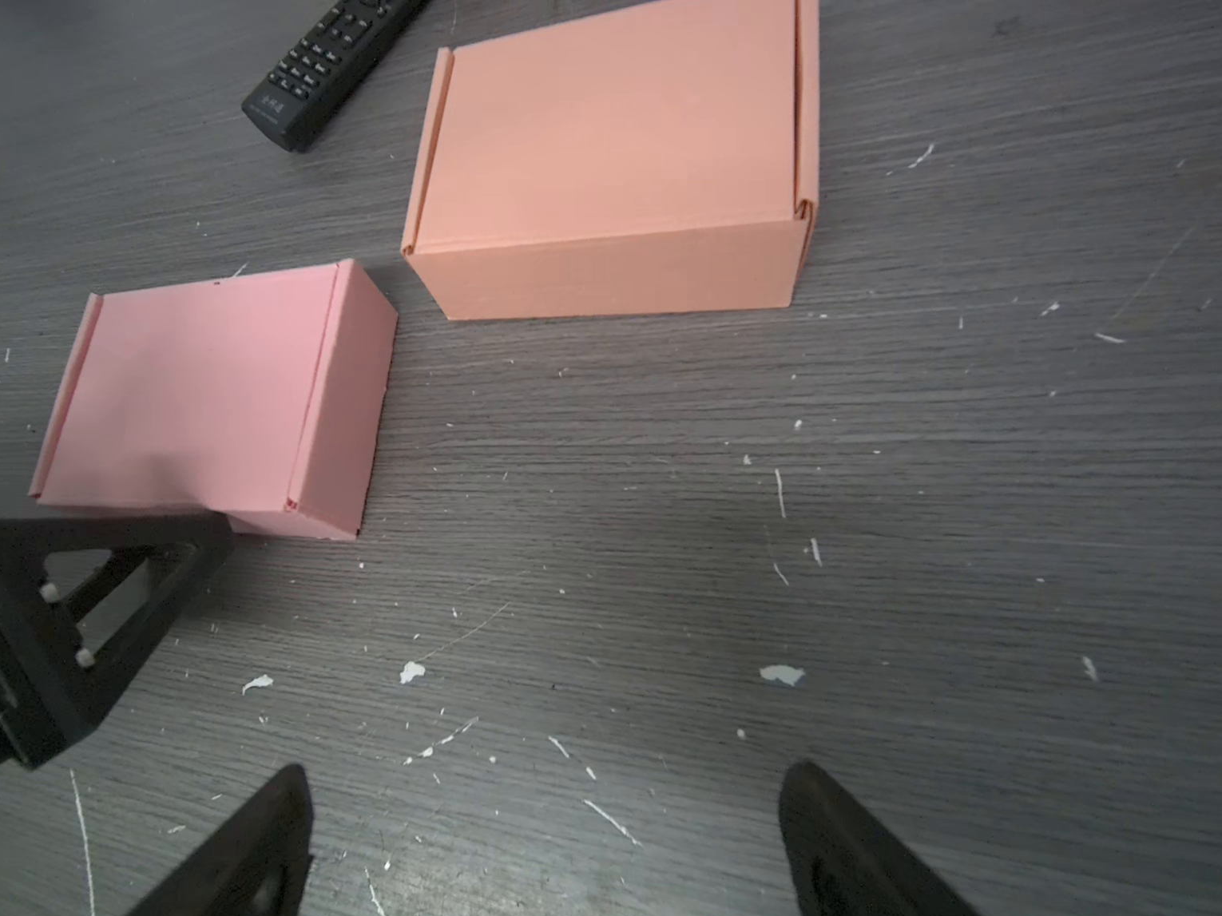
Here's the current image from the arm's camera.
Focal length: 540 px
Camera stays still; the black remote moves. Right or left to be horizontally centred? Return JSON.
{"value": "right"}
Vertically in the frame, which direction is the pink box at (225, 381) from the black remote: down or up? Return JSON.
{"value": "down"}
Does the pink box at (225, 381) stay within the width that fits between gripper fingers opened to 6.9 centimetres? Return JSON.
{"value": false}
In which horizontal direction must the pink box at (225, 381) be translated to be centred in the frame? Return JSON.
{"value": "right"}
